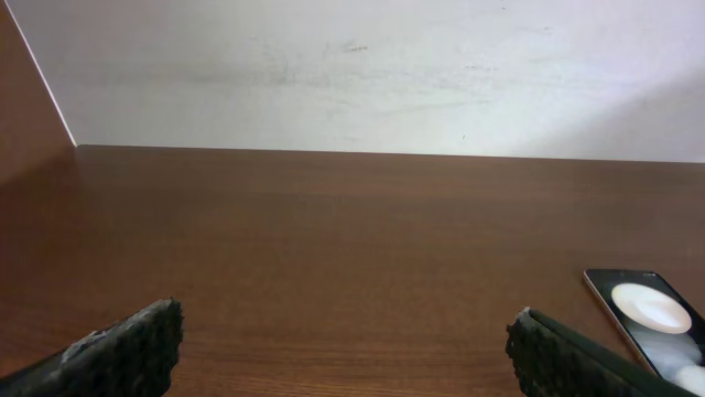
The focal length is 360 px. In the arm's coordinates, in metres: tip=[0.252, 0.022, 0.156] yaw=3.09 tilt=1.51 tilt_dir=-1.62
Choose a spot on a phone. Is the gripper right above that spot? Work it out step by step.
Phone: pixel (659, 323)
Spot straight below the gripper: below the image
Offset right in the image ~ 0.252 m
Offset up in the image ~ 0.140 m
Image right, in the arm's axes = (cos(yaw), sin(yaw)) = (cos(3.09), sin(3.09)) = (-0.999, 0.052)
Image up, in the arm's axes = (-sin(yaw), cos(yaw)) = (-0.052, -0.999)
Move = offset right * image right + offset up * image up = 0.252 * (-0.999, 0.052) + 0.140 * (-0.052, -0.999) = (-0.259, -0.127) m
New position = tip + move = (0.252, 0.022) + (-0.259, -0.127) = (-0.007, -0.105) m
Length of the move = sqrt((-0.259)**2 + (-0.127)**2) = 0.288 m
Lined up (within 0.02 m)? 0.288 >= 0.02, so no
